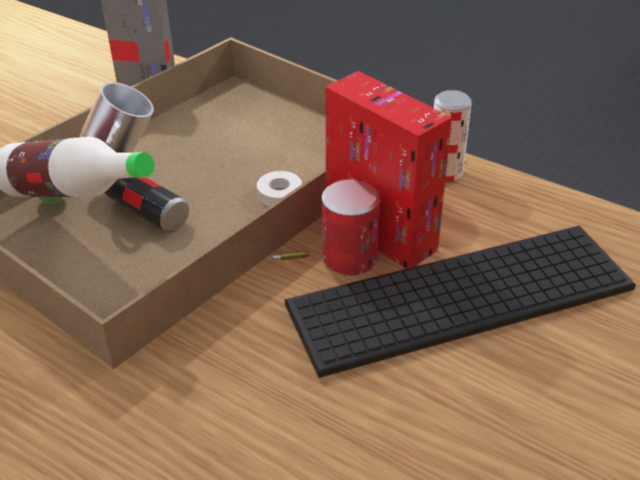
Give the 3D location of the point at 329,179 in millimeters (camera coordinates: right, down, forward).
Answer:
(13, -84, 1151)

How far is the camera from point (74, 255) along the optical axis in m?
1.136

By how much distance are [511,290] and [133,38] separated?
755mm

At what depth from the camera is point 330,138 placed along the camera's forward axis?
1.106m

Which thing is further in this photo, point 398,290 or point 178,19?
point 178,19

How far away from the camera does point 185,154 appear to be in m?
1.324

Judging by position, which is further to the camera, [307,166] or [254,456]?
[307,166]

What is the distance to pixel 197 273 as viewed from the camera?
1029 millimetres

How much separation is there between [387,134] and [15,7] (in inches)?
44.03

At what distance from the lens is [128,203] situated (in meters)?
1.177

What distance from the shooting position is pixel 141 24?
53.38 inches

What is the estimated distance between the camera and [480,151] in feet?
9.728

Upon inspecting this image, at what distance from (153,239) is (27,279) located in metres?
0.194

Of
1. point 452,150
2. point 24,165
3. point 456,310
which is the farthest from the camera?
point 452,150

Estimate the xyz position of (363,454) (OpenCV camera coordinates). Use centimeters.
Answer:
(4.6, 22.9, 88.4)

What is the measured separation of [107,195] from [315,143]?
0.344m

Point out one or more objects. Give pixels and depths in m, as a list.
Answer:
- bottle (67, 168): 1.025 m
- box (390, 160): 1.032 m

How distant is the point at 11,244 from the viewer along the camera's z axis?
45.52 inches
